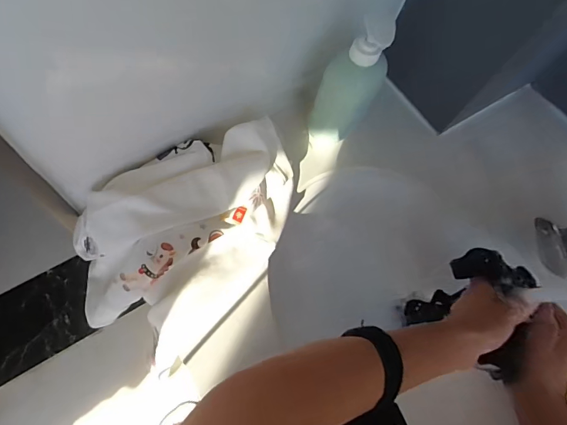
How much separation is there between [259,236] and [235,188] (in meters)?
0.072

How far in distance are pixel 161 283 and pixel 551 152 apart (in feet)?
2.118

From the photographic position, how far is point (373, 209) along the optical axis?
686 mm

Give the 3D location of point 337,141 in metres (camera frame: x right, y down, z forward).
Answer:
(0.079, -0.109, 0.592)

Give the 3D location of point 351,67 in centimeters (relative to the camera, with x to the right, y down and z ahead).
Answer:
(8.3, -18.1, 47.9)

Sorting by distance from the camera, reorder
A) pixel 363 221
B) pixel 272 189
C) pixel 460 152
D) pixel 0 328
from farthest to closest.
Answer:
1. pixel 0 328
2. pixel 363 221
3. pixel 460 152
4. pixel 272 189

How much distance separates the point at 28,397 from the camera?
113.1 centimetres

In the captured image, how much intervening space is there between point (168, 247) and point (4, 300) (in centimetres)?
105.5

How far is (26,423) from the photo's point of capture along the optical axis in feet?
3.669

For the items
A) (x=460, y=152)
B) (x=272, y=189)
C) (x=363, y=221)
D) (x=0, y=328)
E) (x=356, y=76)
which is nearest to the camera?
(x=356, y=76)

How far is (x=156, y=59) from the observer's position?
2.145ft

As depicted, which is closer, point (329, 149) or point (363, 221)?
point (329, 149)

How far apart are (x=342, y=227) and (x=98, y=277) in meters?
0.393

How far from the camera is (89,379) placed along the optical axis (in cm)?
121.1

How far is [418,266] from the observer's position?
2.271ft

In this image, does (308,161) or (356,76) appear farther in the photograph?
(308,161)

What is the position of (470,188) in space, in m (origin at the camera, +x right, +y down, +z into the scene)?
(0.278, -0.041, 0.626)

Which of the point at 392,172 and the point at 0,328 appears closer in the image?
the point at 392,172

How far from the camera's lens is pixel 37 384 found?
3.755ft

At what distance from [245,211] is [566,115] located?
556mm

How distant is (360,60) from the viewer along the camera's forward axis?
465mm

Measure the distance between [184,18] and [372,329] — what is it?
0.582m

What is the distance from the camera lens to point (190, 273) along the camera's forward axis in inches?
19.43
